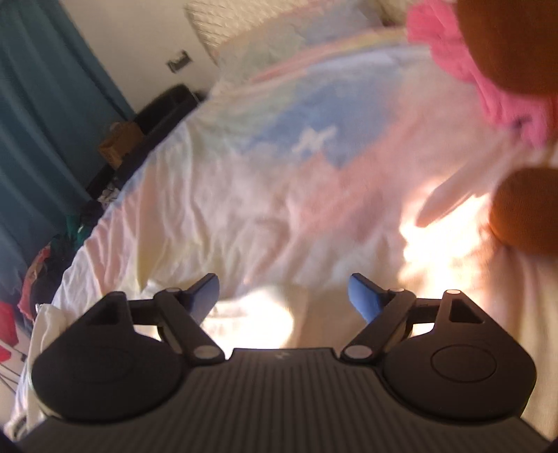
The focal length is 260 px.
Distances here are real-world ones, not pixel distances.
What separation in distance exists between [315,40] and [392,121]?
1.664ft

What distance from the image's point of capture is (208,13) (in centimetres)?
84.7

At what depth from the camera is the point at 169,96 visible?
1.31 meters

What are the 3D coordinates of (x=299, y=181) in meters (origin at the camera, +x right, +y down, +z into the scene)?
(0.019, -0.043, 0.313)

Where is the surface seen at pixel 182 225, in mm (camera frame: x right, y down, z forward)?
(-157, 14, 381)

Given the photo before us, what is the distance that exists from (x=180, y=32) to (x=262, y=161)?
3.886ft

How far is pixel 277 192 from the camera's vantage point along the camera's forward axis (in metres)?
0.32

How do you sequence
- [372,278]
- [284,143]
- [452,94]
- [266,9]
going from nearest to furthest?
[372,278] → [452,94] → [284,143] → [266,9]

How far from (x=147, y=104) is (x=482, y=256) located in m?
1.93

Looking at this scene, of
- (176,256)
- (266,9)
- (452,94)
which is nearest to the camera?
(452,94)

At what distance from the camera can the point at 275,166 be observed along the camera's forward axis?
35.7 centimetres

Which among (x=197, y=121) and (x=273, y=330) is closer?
(x=273, y=330)

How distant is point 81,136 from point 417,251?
1874 millimetres

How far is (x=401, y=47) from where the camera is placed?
40.5cm

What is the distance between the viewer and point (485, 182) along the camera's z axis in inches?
6.64

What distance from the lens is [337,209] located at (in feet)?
0.83

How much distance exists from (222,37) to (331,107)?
2.883 feet

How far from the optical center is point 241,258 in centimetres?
28.1

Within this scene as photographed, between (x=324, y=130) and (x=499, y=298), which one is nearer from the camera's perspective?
(x=499, y=298)

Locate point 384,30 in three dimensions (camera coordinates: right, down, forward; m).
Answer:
(0.250, -0.465, 0.487)

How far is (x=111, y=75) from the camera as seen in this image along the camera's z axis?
1.36 m

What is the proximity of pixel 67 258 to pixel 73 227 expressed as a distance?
181 millimetres

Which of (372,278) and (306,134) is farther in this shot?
(306,134)
